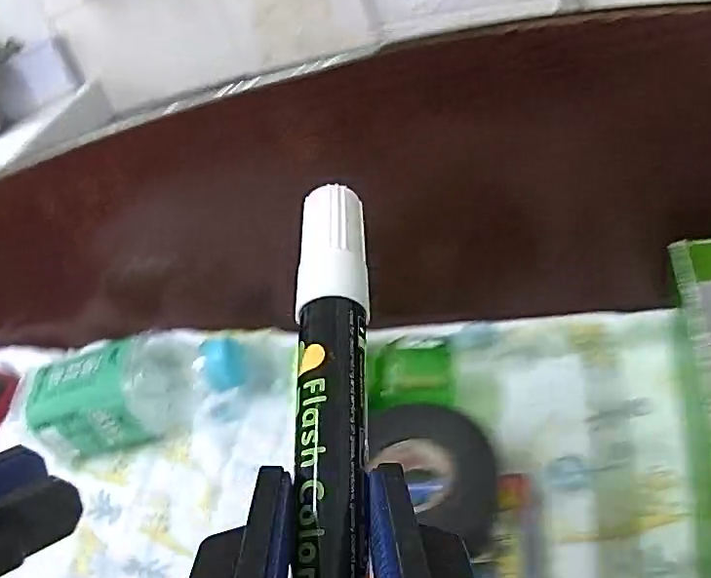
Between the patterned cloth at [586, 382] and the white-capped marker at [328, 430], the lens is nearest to the white-capped marker.
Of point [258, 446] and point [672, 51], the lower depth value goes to point [672, 51].
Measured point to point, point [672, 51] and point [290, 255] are 20.9 cm apart.
